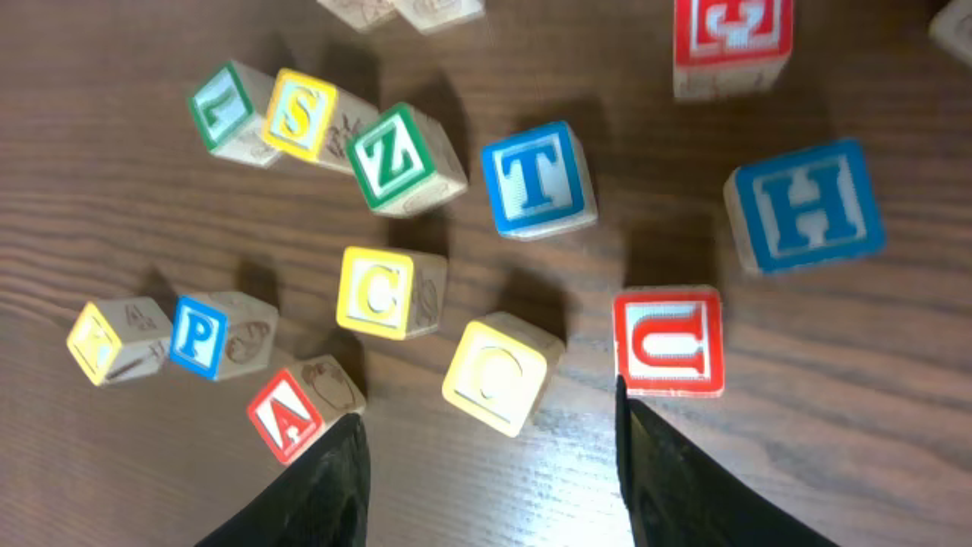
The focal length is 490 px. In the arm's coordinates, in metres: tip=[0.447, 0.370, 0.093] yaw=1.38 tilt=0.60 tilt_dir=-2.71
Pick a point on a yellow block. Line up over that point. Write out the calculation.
Yellow block: pixel (375, 271)
Where the gripper would land: (578, 376)
Gap right in the picture ≈ -0.067 m
Gap up in the picture ≈ 0.039 m
Picture right, in the arm's axes = (cos(yaw), sin(yaw)) = (cos(1.38), sin(1.38)) = (0.190, 0.982)
Picture up, in the arm's axes = (-sin(yaw), cos(yaw)) = (-0.982, 0.190)
Move = gap right × picture right + gap up × picture up = -0.067 × (0.190, 0.982) + 0.039 × (-0.982, 0.190) = (-0.051, -0.058) m
Goal = tip + move = (0.447, 0.370) + (-0.051, -0.058) = (0.396, 0.312) m
Length of the move = √((-0.051)² + (-0.058)²) = 0.077 m
Lined up before the move (within 0.02 m)? 0.077 ≥ 0.02, so no
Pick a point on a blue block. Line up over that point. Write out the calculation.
Blue block: pixel (201, 327)
Where the gripper would land: (578, 376)
Gap right in the picture ≈ -0.156 m
Gap up in the picture ≈ 0.016 m
Picture right, in the arm's axes = (cos(yaw), sin(yaw)) = (cos(1.38), sin(1.38)) = (0.190, 0.982)
Picture up, in the arm's axes = (-sin(yaw), cos(yaw)) = (-0.982, 0.190)
Move = gap right × picture right + gap up × picture up = -0.156 × (0.190, 0.982) + 0.016 × (-0.982, 0.190) = (-0.045, -0.150) m
Goal = tip + move = (0.447, 0.370) + (-0.045, -0.150) = (0.402, 0.220) m
Length of the move = √((-0.045)² + (-0.150)²) = 0.157 m
Lined up before the move (within 0.02 m)? 0.157 ≥ 0.02, so no
